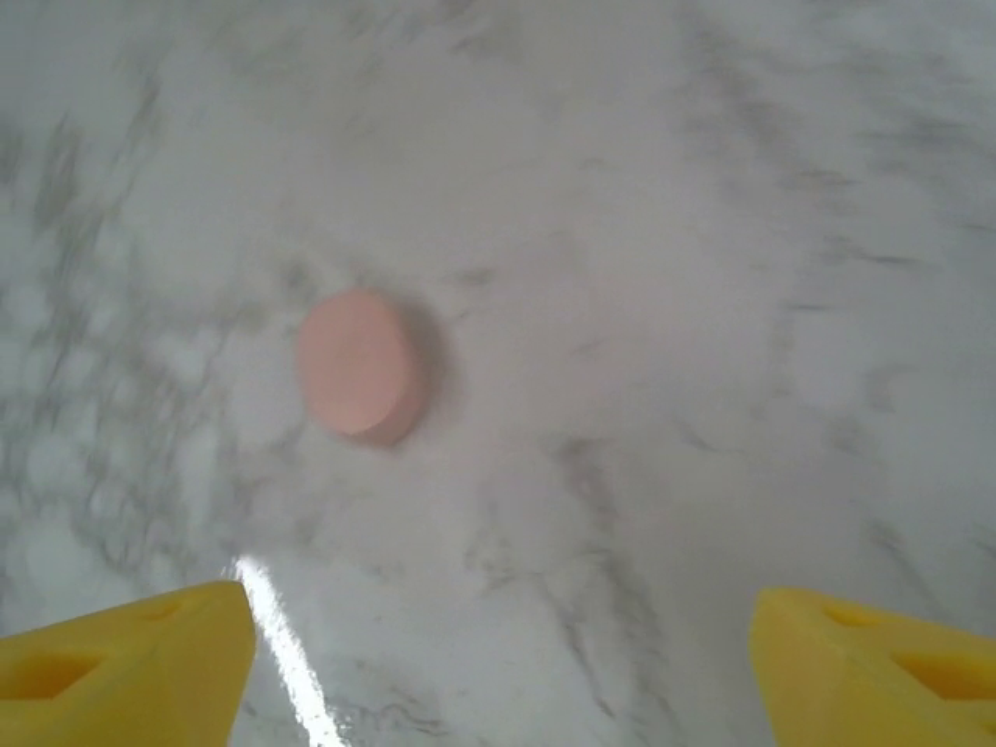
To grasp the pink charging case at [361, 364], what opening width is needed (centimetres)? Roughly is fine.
approx. 5 cm
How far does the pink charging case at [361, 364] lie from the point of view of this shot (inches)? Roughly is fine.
approx. 9 in
